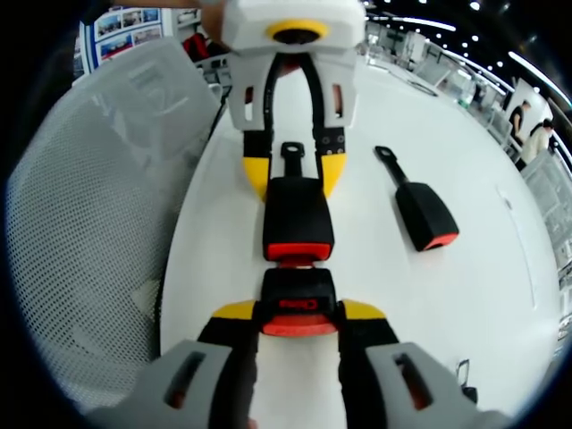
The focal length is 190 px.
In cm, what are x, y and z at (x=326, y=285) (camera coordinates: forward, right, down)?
(11.3, 2.2, 4.3)

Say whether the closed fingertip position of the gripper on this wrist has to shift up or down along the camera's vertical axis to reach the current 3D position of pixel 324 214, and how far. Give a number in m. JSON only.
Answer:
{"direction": "up", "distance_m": 0.065}

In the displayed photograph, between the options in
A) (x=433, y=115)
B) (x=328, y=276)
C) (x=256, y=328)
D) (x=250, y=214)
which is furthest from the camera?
(x=433, y=115)

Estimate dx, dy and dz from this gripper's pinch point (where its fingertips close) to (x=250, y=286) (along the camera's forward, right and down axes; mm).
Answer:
(10, -35, -9)

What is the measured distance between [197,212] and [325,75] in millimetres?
164

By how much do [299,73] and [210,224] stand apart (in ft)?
1.697

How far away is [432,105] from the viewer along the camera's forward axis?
0.446m

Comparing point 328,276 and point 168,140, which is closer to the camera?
point 328,276

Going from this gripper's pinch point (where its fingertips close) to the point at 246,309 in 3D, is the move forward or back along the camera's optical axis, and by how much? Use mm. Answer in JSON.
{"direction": "back", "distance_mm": 36}

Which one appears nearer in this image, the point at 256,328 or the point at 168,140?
the point at 256,328

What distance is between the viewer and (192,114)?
8.68 inches

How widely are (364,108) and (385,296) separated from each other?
1.122 ft

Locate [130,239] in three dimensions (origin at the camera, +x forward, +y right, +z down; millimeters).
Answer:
(126, -148, 20)

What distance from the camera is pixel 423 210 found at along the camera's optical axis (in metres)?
0.146

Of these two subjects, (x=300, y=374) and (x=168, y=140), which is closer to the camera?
(x=300, y=374)

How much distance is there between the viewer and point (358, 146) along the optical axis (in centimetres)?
23.4

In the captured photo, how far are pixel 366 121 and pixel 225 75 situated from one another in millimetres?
2588

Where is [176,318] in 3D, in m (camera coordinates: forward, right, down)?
(0.115, -0.093, 0.081)

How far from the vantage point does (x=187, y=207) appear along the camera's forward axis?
0.563 feet

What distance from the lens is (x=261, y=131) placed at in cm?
12.9

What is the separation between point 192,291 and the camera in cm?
12.9

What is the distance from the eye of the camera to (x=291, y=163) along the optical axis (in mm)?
201

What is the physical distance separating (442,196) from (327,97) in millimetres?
207

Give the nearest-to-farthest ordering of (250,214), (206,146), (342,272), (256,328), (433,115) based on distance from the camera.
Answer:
(256,328) → (342,272) → (250,214) → (206,146) → (433,115)

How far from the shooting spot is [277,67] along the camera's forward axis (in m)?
0.108

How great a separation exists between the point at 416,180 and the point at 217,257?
250 millimetres

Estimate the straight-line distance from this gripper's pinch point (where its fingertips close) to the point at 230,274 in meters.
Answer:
0.057
